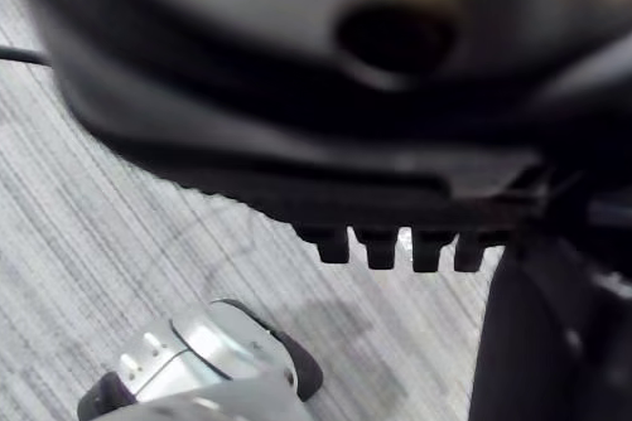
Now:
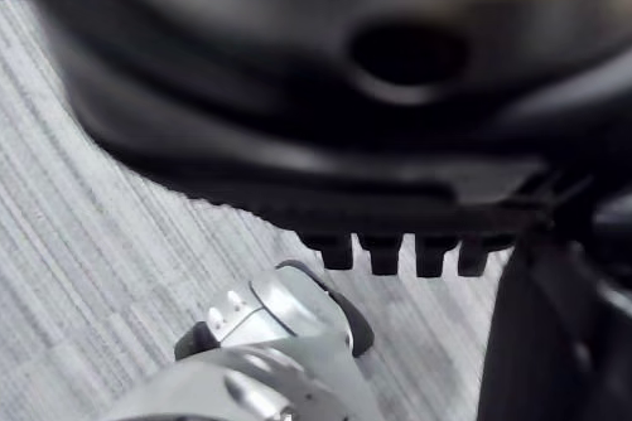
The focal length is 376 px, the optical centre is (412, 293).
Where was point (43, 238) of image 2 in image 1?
out of view
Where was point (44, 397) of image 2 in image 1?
out of view
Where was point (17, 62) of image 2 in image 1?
out of view
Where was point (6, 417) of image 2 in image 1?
out of view
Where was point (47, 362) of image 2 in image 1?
out of view
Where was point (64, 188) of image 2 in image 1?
out of view
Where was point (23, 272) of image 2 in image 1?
out of view
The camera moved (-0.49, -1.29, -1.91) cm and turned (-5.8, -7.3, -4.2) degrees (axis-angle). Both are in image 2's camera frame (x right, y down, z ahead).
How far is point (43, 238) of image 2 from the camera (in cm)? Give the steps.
Same point in image 1: out of view, so can't triangulate
Estimated depth ≈ 50.0 cm
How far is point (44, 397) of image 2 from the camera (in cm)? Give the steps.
Same point in image 1: out of view, so can't triangulate
Estimated depth ≈ 51.3 cm
